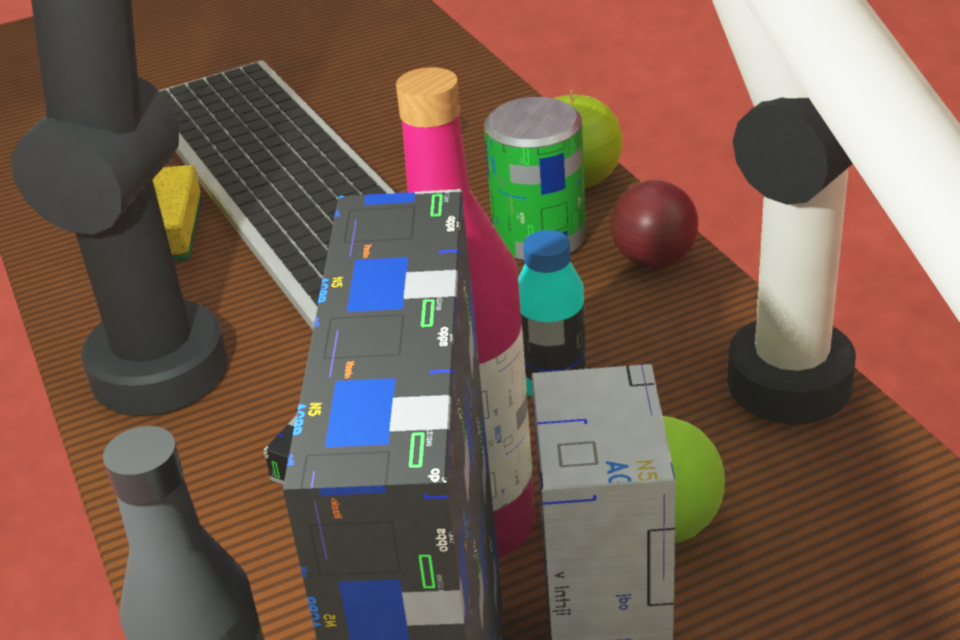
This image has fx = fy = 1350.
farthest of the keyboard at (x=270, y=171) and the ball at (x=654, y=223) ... The keyboard.
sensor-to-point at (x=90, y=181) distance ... 833 mm.
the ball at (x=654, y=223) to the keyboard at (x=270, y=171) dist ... 362 mm.
